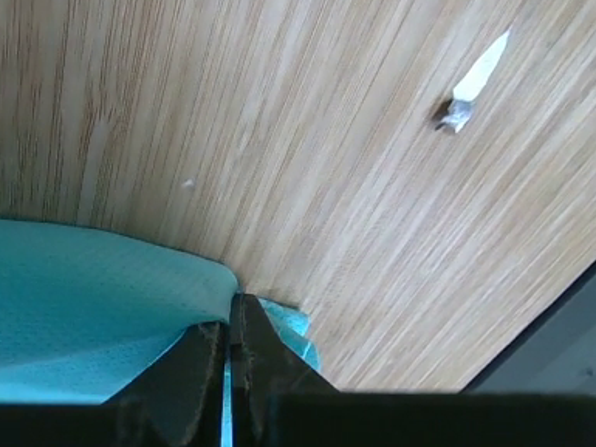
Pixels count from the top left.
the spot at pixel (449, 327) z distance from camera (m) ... 0.209
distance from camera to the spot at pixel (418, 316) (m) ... 0.195
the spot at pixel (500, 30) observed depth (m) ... 0.116
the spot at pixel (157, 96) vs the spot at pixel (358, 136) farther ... spot at pixel (358, 136)
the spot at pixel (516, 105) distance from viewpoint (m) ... 0.134
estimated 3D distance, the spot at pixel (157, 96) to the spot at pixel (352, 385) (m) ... 0.151
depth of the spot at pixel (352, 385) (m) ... 0.221
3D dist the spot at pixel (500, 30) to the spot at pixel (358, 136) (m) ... 0.033
